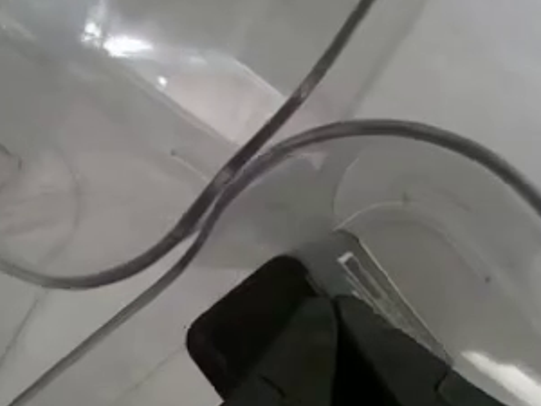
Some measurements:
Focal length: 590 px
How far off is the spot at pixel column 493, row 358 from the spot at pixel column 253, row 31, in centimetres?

about 13.4 cm

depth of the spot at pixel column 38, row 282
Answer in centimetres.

about 22.7 cm

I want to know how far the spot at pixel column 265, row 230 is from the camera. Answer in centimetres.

about 20.2 cm

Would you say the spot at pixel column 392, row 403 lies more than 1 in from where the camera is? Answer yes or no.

yes

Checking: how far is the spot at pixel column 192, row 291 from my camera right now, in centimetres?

about 21.0 cm

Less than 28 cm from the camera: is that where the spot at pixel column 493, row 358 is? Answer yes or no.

yes

